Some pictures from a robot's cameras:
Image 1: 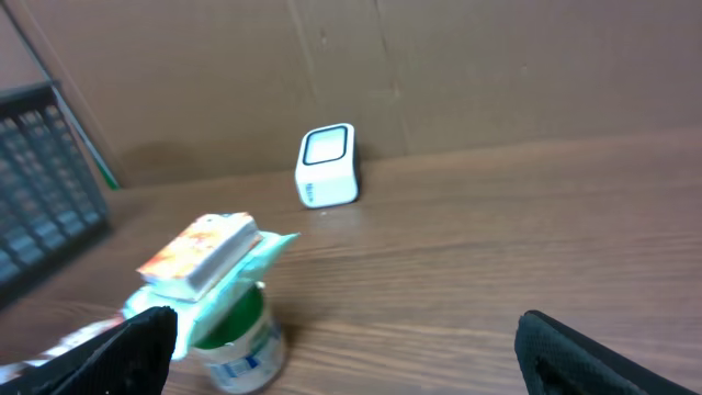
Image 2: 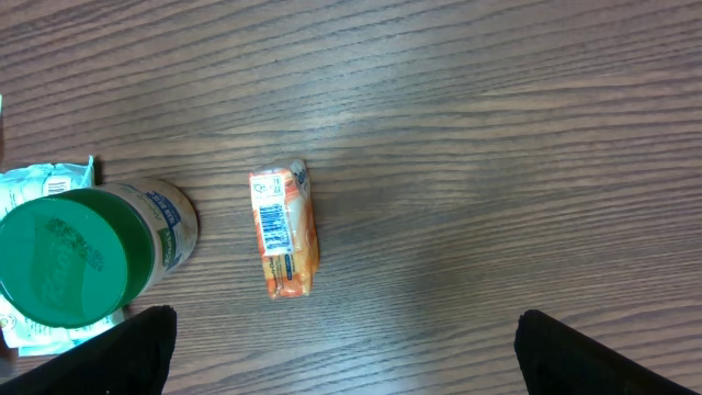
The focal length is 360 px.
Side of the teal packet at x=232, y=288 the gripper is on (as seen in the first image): right
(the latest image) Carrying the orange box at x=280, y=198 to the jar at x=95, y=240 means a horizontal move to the left in the frame.
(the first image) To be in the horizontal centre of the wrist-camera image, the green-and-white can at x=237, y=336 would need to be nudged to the right.
